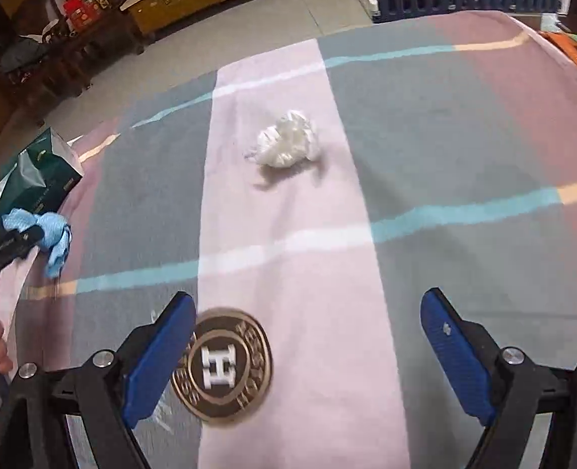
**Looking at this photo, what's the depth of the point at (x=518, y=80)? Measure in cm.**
Approximately 21.8 centimetres.

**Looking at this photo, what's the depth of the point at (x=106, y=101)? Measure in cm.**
Approximately 155.0 centimetres.

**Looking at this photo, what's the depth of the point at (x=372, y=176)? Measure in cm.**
Approximately 21.8 centimetres.

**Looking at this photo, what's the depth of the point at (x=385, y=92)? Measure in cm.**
Approximately 25.5 centimetres.

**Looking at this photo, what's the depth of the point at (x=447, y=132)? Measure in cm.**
Approximately 21.7 centimetres.

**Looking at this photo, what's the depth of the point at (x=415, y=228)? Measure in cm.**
Approximately 19.1 centimetres.

